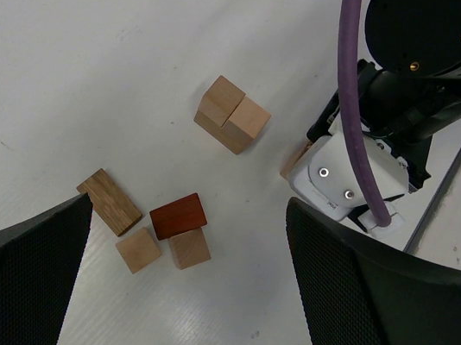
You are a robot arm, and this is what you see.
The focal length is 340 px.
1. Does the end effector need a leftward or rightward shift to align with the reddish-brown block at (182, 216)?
Left.
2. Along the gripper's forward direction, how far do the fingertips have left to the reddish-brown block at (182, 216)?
Roughly 7.6 cm.
